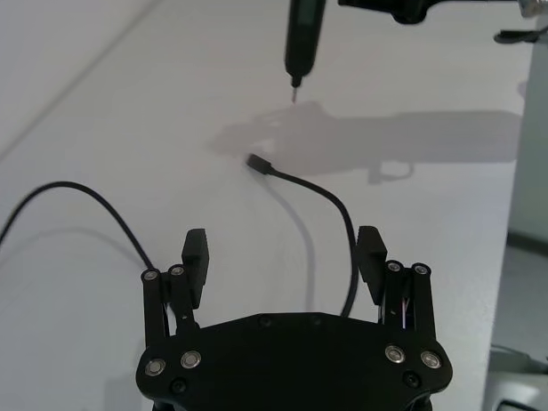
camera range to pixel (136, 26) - 546 mm.
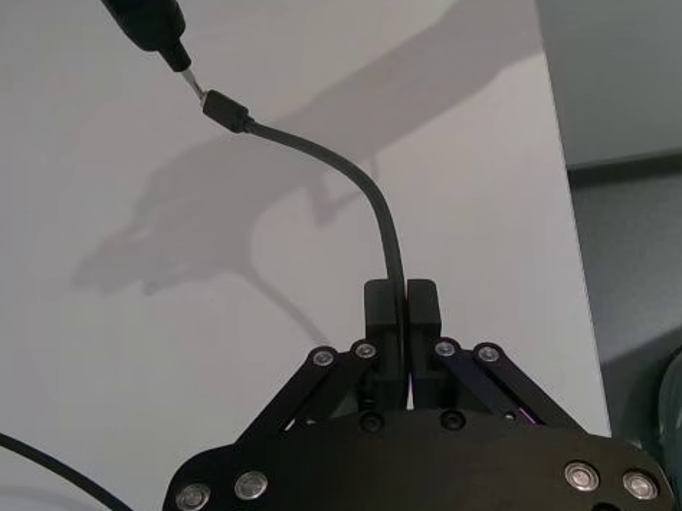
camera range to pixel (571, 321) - 270 mm.
